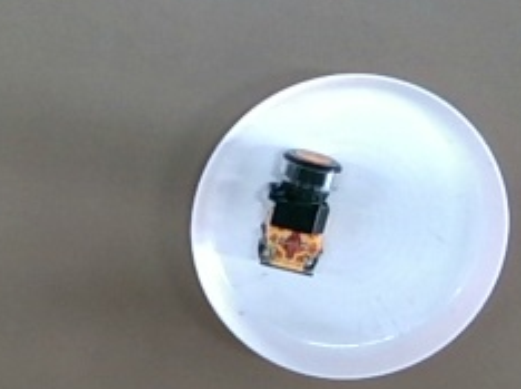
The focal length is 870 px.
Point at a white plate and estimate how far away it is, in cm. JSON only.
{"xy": [417, 225], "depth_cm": 51.5}
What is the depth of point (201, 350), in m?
0.542
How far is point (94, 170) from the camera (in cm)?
51.8
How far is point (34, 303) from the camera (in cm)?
53.8
